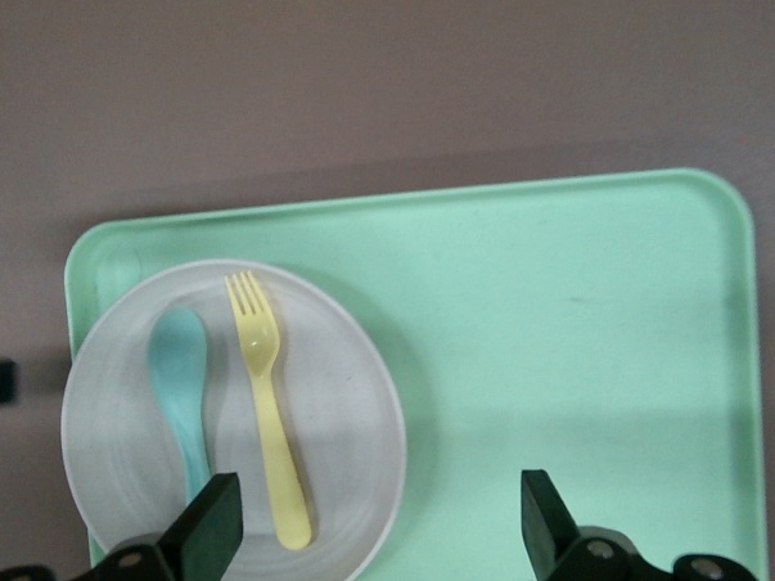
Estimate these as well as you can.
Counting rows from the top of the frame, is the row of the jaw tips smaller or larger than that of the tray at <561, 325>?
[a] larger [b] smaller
a
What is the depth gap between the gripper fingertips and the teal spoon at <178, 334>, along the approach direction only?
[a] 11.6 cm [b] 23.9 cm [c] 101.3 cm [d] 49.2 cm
a
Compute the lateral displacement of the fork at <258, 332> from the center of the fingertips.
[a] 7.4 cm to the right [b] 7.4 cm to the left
b
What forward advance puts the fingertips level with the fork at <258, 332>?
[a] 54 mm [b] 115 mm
b
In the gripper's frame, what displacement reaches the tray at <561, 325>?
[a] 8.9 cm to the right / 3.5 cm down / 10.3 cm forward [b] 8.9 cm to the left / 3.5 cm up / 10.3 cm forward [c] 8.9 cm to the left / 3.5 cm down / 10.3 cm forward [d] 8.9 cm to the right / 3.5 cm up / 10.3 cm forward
d
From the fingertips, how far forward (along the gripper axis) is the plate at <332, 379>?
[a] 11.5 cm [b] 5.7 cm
a
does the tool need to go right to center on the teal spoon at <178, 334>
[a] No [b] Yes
a
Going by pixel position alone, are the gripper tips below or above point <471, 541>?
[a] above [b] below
a
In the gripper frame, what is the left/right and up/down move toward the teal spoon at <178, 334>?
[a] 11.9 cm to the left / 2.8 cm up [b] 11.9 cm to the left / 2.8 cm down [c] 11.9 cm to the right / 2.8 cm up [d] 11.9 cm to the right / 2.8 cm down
a
